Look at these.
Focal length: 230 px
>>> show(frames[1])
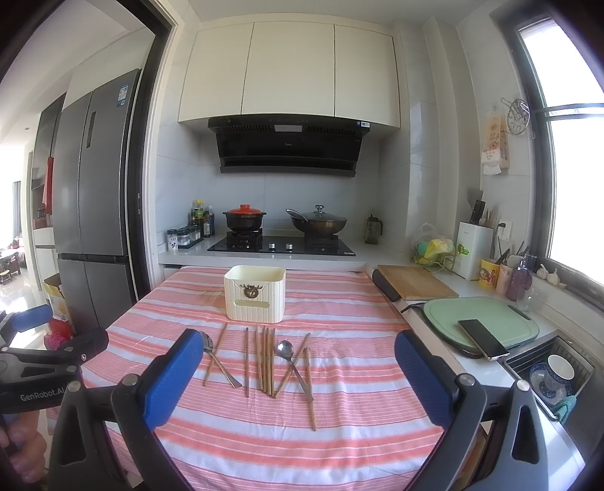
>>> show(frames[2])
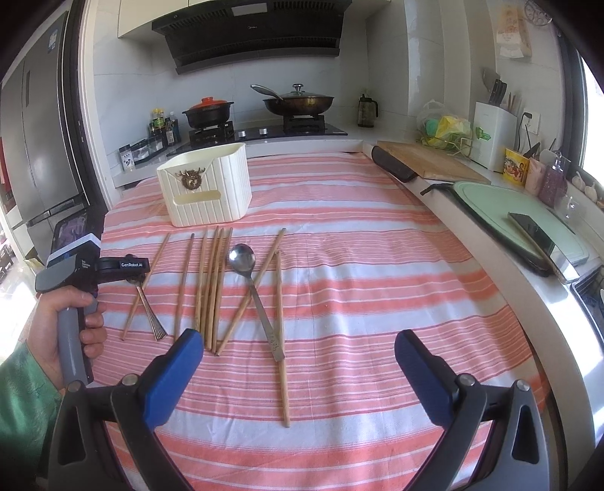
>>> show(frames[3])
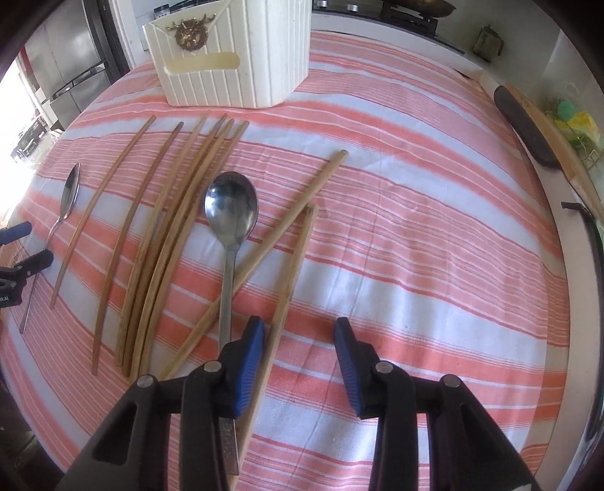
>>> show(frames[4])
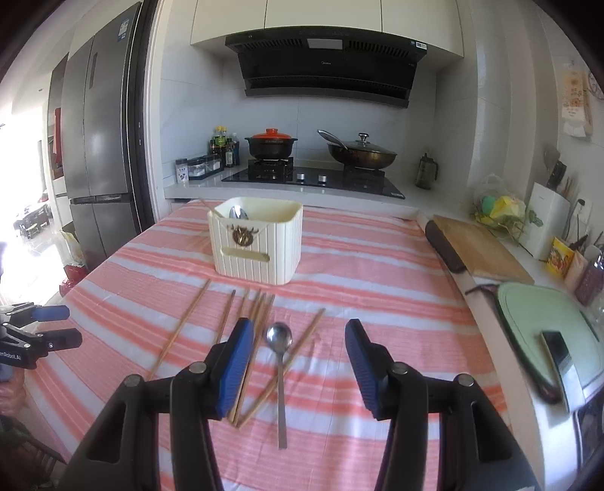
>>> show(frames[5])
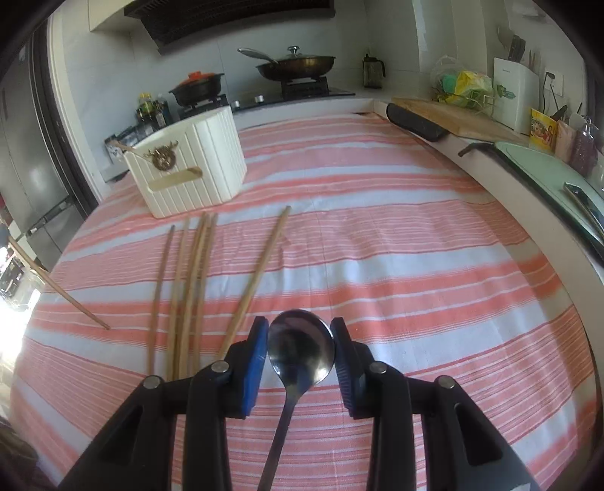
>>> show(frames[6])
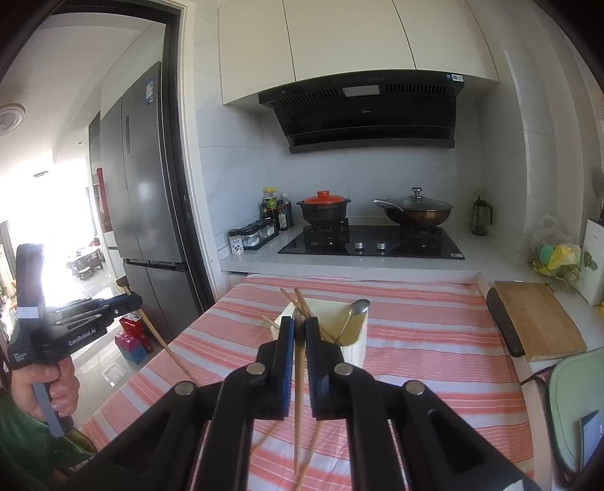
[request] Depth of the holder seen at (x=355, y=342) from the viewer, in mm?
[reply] It's 351 mm away.
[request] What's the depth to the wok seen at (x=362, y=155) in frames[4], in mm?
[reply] Approximately 852 mm.
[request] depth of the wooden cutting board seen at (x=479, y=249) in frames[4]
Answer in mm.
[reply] 440 mm.
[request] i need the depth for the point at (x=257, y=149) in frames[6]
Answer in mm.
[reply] Roughly 1236 mm.
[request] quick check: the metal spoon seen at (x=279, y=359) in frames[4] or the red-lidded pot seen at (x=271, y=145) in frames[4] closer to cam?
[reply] The metal spoon is nearer the lens.
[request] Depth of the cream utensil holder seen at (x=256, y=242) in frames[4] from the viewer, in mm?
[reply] 393 mm from the camera.
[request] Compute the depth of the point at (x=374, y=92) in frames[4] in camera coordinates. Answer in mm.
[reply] 925 mm from the camera.
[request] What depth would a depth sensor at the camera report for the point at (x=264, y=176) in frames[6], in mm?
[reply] That's 1338 mm.
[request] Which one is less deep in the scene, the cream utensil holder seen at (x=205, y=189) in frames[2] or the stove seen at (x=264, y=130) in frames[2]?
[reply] The cream utensil holder.
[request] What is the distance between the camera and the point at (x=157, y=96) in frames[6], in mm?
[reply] The point at (x=157, y=96) in frames[6] sits about 722 mm away.
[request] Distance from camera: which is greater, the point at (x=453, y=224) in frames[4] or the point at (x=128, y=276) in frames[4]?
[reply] The point at (x=453, y=224) in frames[4], it's more distant.
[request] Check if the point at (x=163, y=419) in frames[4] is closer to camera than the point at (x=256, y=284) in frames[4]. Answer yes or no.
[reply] Yes.
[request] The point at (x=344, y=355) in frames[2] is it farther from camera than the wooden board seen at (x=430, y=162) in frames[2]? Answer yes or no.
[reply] No.
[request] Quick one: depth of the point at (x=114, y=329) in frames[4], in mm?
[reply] It's about 295 mm away.
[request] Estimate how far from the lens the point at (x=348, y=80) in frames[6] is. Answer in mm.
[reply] About 703 mm from the camera.
